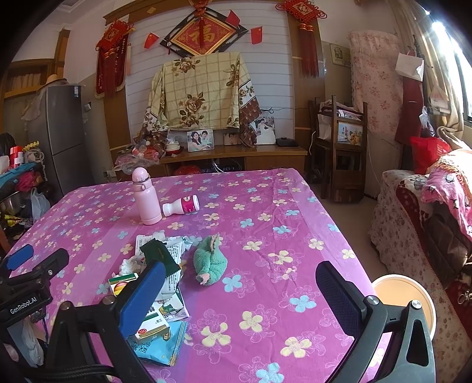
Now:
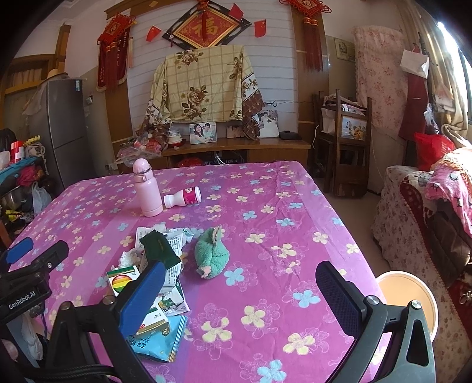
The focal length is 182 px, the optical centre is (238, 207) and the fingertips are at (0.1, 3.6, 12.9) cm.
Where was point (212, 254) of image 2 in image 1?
[210, 262]
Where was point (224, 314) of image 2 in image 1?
[223, 319]
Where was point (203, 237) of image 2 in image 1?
[202, 244]
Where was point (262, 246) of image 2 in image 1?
[259, 253]
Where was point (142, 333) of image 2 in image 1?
[144, 338]
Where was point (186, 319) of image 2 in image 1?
[186, 324]
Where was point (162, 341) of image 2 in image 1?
[163, 346]
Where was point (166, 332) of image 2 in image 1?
[167, 337]
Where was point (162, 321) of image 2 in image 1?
[162, 327]
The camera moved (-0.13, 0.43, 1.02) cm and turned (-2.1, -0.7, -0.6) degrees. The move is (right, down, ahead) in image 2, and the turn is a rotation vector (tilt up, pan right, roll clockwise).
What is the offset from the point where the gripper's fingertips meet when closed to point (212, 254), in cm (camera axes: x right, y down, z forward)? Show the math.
In image 1: (210, 262)
Lens distortion: small
Without the rotation = (210, 262) rotated by (2.1, 0.7, 0.6) degrees = (212, 254)
Disparity in x = 212 − 212 = 0 px, too small to triangulate
Depth by eye ≈ 29.7 cm
Right of the camera ≈ -4.5 cm
Down from the camera ≈ 7.8 cm
Offset = (right, down, depth) − fingertips = (-4.5, 7.8, 29.7) − (0.1, 3.6, 12.9) = (-4.6, 4.2, 16.8) cm
Would the fingertips close on that exact spot? no
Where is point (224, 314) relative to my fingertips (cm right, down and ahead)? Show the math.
In image 1: (223, 319)
Lens distortion: too large to triangulate
Depth by eye ≈ 24.2 cm
Right of the camera ≈ -2.2 cm
Down from the camera ≈ 16.2 cm
Offset = (right, down, depth) − fingertips = (-2.2, 16.2, 24.2) − (0.1, 3.6, 12.9) = (-2.3, 12.6, 11.3) cm
Would the fingertips close on that exact spot? no
